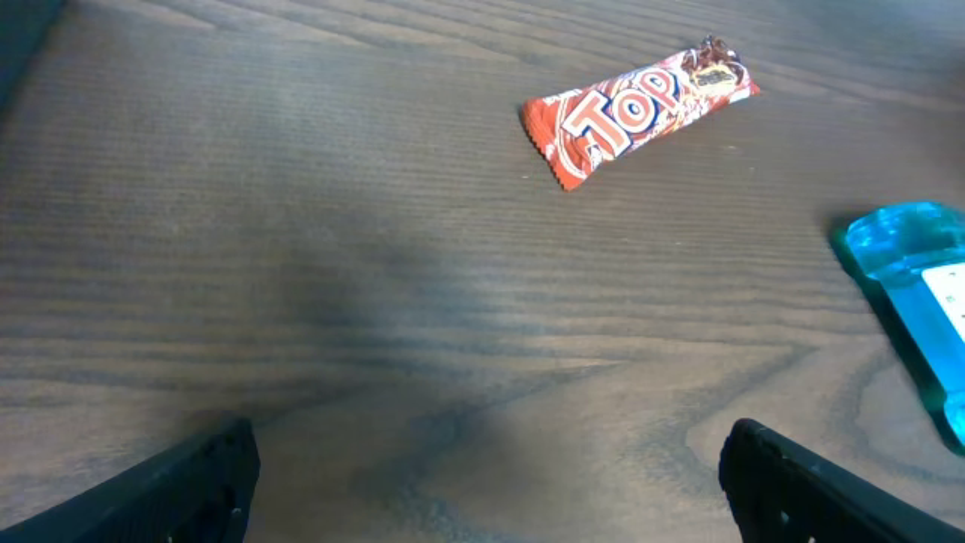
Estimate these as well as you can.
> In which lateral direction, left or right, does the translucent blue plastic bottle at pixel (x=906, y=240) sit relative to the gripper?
right
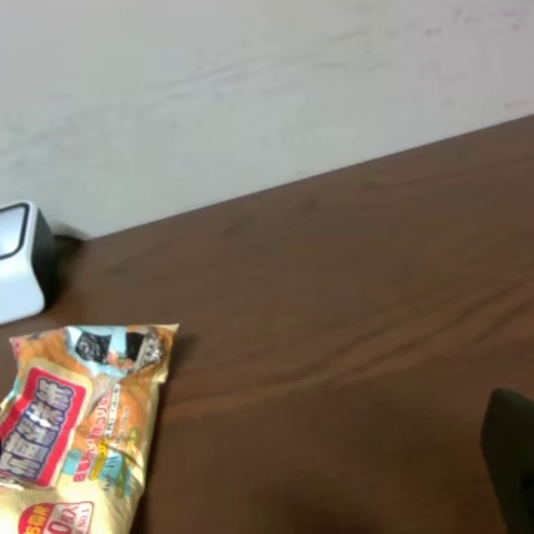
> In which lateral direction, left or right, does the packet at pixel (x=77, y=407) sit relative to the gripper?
left
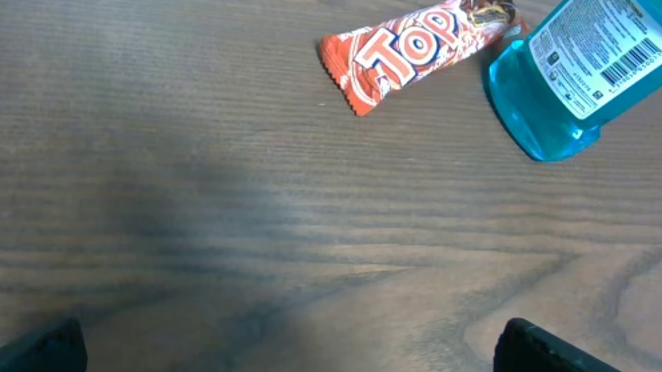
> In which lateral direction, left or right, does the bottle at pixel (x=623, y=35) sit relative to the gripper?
right
